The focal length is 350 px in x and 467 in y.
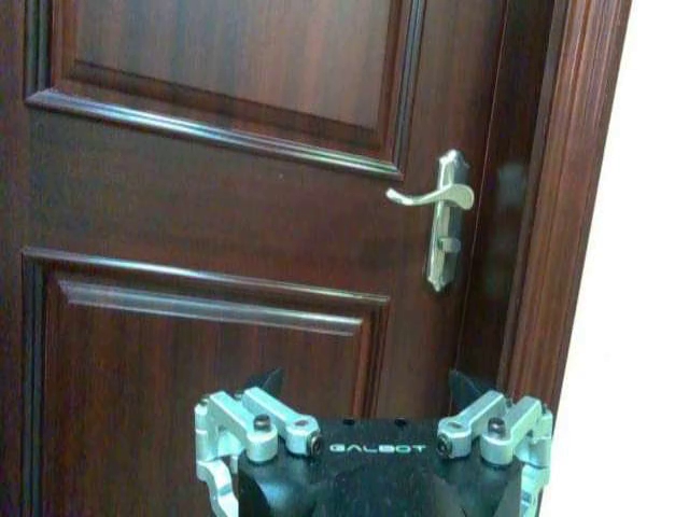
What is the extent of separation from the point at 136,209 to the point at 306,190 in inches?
7.84

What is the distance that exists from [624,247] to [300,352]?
402mm

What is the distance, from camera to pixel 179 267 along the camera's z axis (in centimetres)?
42.6

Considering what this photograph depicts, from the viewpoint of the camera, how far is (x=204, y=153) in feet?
1.36

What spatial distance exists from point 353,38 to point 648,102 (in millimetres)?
337

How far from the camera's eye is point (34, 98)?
0.38 meters

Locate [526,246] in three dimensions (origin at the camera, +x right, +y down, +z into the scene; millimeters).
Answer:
(201, -15, 395)

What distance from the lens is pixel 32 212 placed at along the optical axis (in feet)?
1.29

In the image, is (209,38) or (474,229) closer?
(209,38)

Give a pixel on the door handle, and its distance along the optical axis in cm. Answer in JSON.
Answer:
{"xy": [440, 215], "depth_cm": 46.1}

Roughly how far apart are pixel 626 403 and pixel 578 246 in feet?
0.58

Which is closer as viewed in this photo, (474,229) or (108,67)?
(108,67)

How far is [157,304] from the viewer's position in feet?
1.40

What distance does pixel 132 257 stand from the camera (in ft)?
1.36

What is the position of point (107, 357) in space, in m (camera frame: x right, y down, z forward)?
(-0.293, 0.085, 0.425)

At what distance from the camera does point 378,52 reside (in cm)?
43.4

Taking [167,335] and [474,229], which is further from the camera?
[474,229]

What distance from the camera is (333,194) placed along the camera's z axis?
445mm
